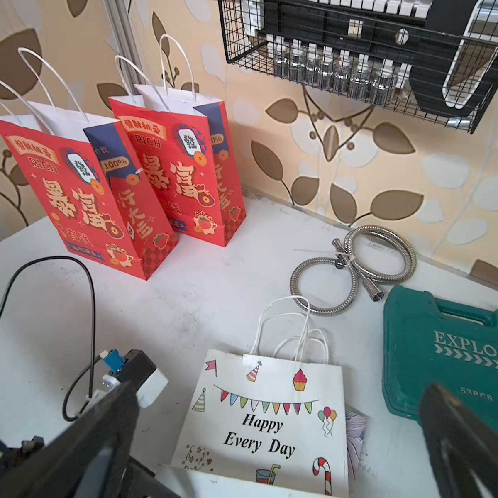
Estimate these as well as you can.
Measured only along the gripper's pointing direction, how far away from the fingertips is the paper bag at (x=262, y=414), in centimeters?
around 18 cm
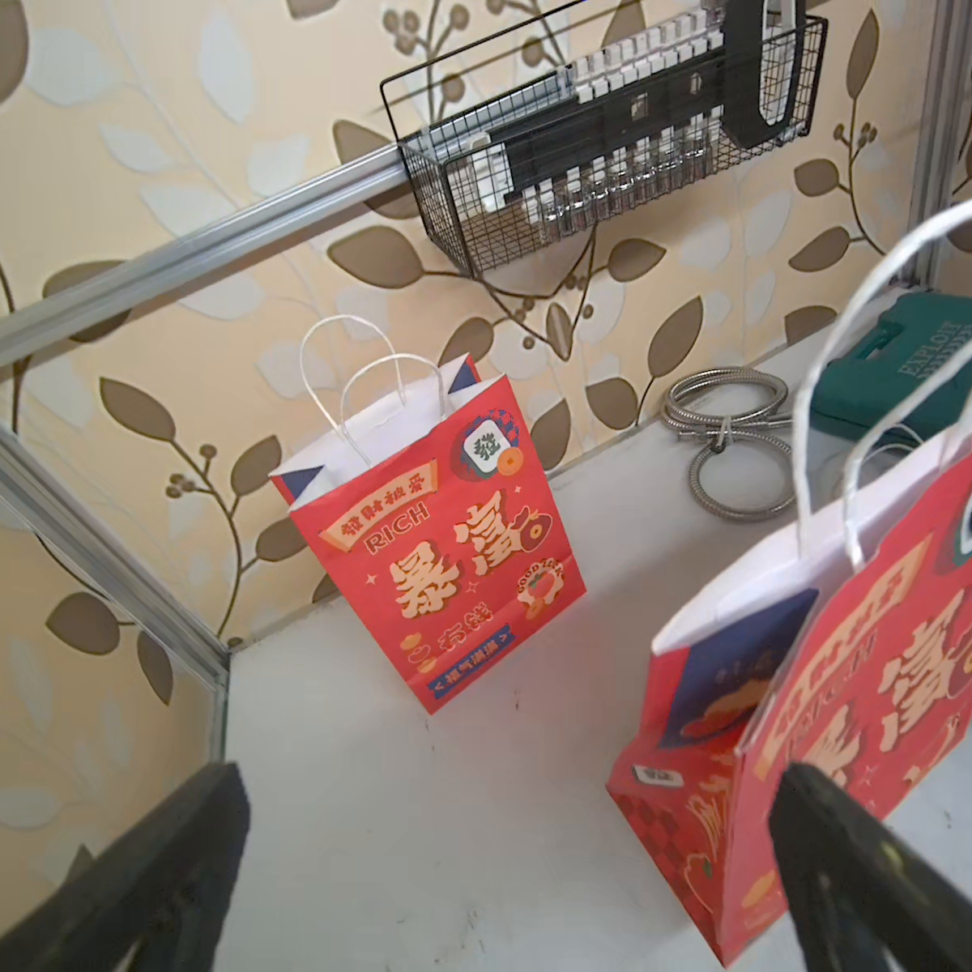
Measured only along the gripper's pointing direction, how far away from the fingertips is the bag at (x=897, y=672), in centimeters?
around 11 cm
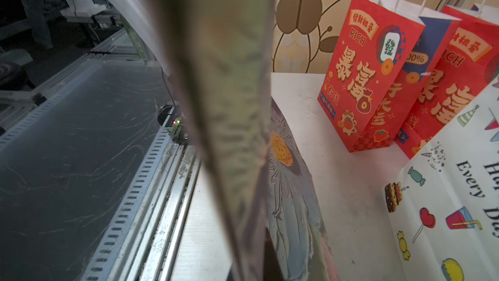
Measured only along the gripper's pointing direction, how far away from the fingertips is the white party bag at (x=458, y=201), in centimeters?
around 10 cm
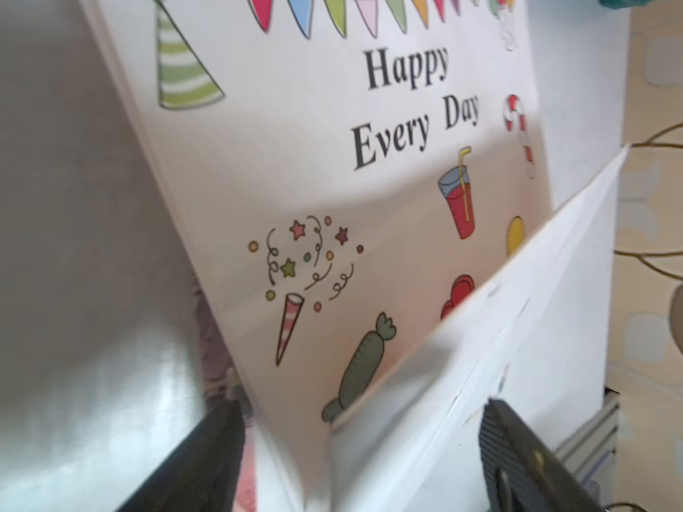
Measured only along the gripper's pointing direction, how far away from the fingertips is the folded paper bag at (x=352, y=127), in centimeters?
around 8 cm
